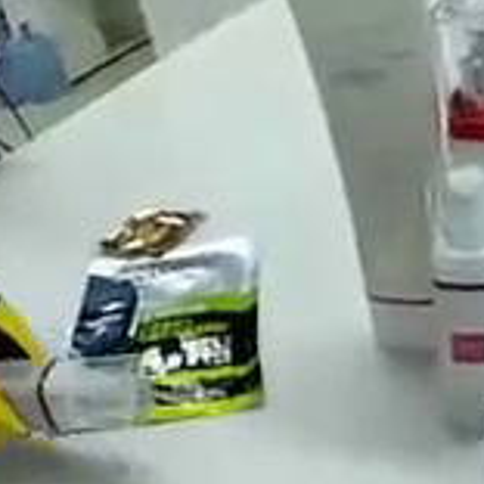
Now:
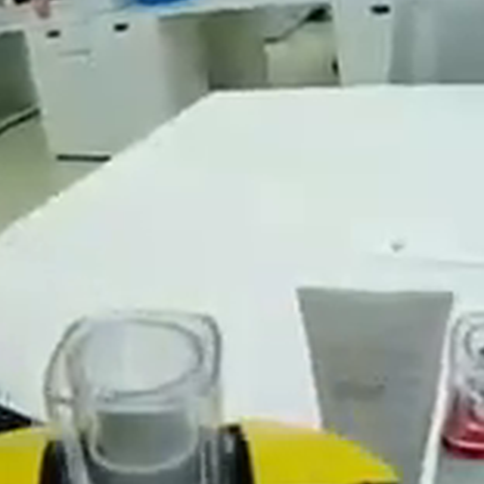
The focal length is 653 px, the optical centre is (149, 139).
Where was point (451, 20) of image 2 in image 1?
out of view
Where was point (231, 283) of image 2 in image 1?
[299, 120]
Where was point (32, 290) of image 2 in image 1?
[113, 140]
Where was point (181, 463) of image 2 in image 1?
moved
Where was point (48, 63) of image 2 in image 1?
out of view
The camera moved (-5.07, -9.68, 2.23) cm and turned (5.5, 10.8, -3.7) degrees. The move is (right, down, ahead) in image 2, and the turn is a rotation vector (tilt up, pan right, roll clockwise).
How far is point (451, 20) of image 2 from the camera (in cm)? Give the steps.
Match in image 1: out of view, so can't triangulate
Estimated depth ≈ 119.6 cm
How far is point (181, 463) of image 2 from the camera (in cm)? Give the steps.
Match in image 1: it moved, so can't triangulate
Estimated depth ≈ 9.6 cm
